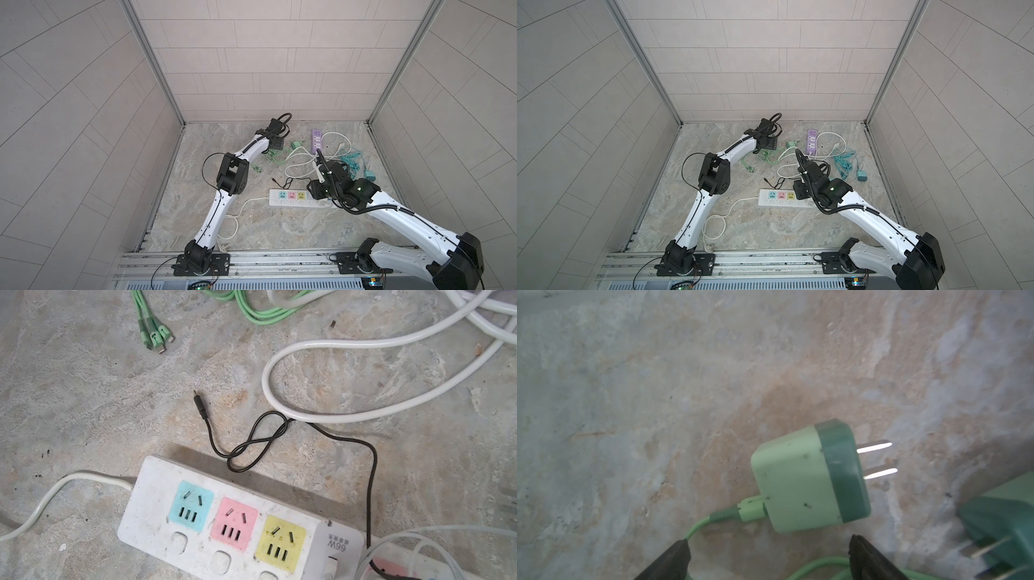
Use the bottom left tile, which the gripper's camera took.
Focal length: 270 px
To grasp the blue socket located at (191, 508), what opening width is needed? about 33mm
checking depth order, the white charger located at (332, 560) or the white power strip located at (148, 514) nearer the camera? the white charger
